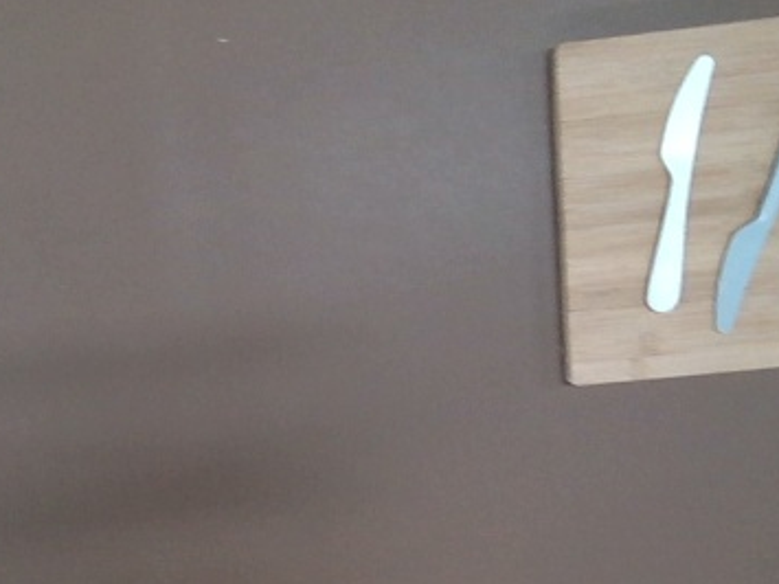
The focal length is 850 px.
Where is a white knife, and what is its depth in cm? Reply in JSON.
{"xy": [685, 119], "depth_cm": 57.7}
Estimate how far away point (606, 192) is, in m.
0.59
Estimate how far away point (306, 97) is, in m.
0.60
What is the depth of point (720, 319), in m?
0.61
